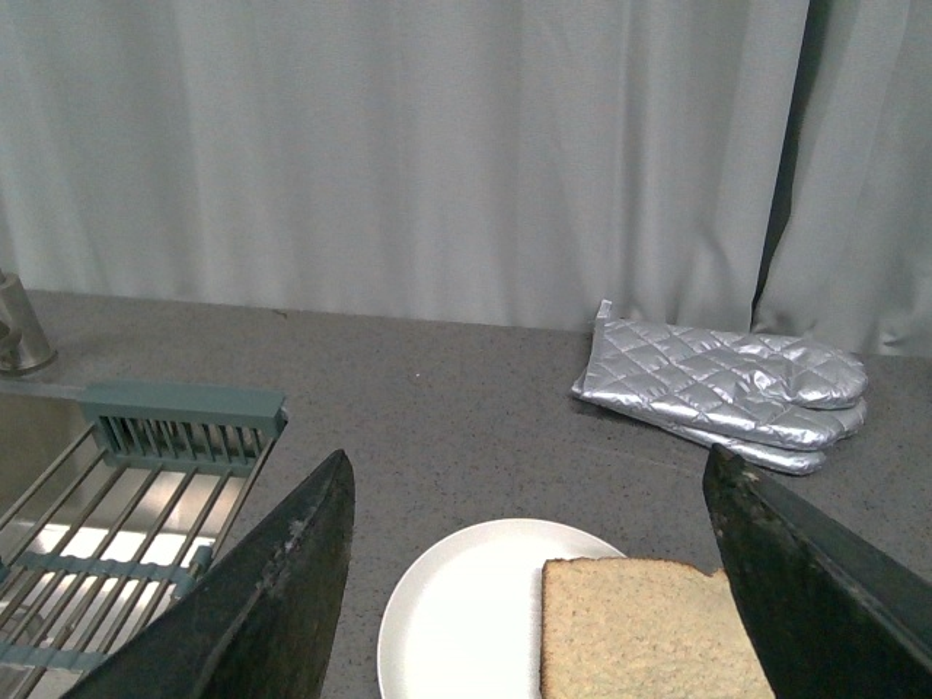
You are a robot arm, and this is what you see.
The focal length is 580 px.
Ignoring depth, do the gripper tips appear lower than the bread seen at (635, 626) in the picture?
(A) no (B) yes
A
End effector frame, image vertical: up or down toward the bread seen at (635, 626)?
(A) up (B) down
B
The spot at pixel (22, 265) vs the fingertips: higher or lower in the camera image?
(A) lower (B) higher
B
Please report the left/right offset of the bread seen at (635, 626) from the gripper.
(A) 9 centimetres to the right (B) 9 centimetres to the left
A
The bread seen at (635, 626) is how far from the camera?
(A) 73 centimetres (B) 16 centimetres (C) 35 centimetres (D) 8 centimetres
C
